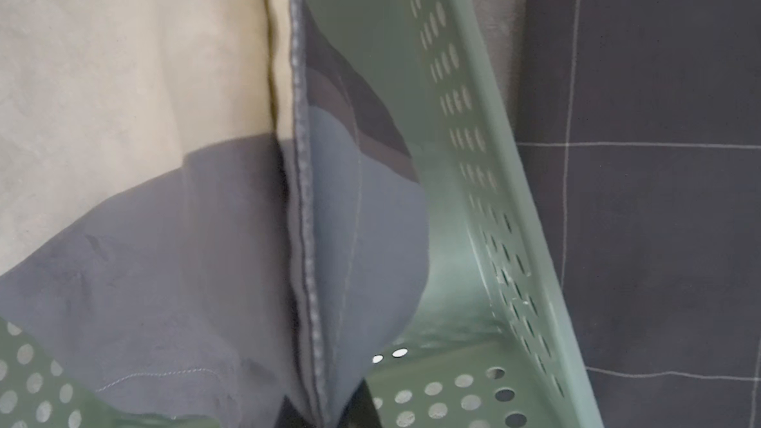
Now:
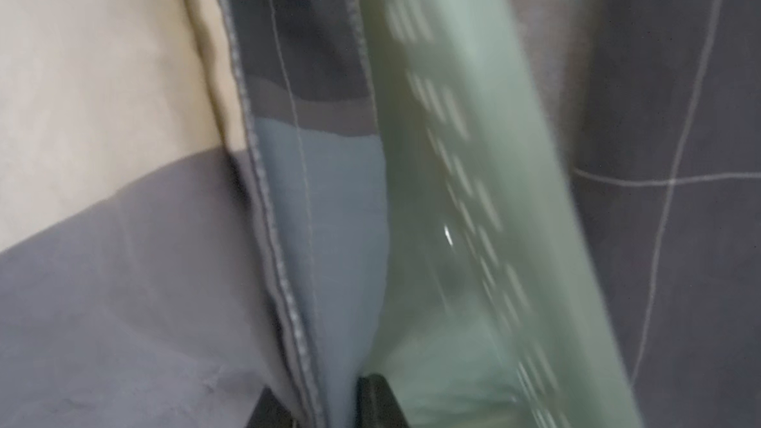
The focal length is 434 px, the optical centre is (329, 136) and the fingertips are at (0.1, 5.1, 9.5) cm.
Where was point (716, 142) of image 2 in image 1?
[589, 120]
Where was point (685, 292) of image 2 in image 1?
[585, 217]
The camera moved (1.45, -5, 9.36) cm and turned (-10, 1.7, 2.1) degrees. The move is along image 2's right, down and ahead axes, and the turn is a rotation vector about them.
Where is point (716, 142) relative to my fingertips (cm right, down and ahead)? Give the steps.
In image 1: (589, 120)
Lens distortion: small
With the camera's turn undone = (589, 120) rotated by (10, -1.7, -2.1) degrees = (576, 34)
Disparity in x = 576 - 716 = -140 px
Pixels from centre = 576 - 329 = 247 px
Depth = (focal length * move right - pixels from centre * move ahead) / disparity = (434 * 1.45 - 247 * 9.36) / (-140) = (629.3 - 2311.92) / (-140) = -1682.62 / (-140) = 12.0 cm
Right of the camera = (x - centre x) * depth / focal length = (716 - 329) * 12.0 / 434 = 10.7 cm
Down from the camera = (y - centre y) * depth / focal length = (142 - 136) * 12.0 / 434 = 0.2 cm
Offset = (right, down, depth) - fingertips = (10.7, 0.2, 12.0) - (0.1, 5.1, 9.5) = (10.6, -4.9, 2.5) cm
Would closing now pinch that exact spot? no
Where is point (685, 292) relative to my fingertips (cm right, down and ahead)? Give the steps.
In image 1: (585, 217)
Lens distortion: small
With the camera's turn undone = (585, 217) rotated by (10, -1.7, -2.1) degrees = (566, 131)
Disparity in y = 131 - 292 = -161 px
Pixels from centre = 131 - 136 = -5 px
Depth = (focal length * move down - pixels from centre * move ahead) / disparity = (434 * (-5) - (-5) * 9.36) / (-161) = (-2170 - (-46.8)) / (-161) = -2123.2 / (-161) = 13.2 cm
Right of the camera ~ 10.9 cm
Down from the camera ~ 4.4 cm
Offset = (right, down, depth) - fingertips = (10.9, 4.4, 13.2) - (0.1, 5.1, 9.5) = (10.8, -0.7, 3.7) cm
Would closing now pinch that exact spot? no
